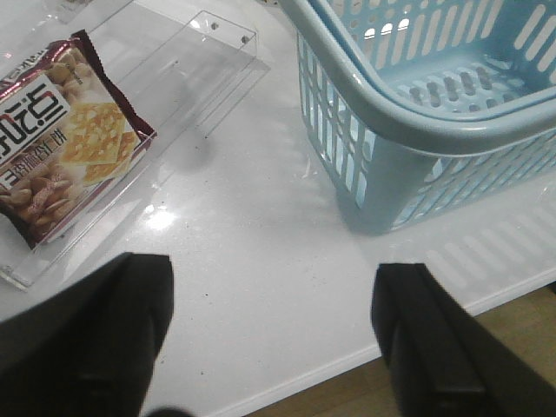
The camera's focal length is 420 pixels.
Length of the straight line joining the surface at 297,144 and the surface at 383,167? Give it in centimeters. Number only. 16.2
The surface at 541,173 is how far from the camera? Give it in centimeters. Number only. 41.9
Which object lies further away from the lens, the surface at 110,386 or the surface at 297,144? surface at 297,144
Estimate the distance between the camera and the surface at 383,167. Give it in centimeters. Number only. 29.0
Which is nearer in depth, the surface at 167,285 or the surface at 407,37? surface at 167,285
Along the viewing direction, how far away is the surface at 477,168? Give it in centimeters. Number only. 31.2
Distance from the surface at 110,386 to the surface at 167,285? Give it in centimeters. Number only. 3.7
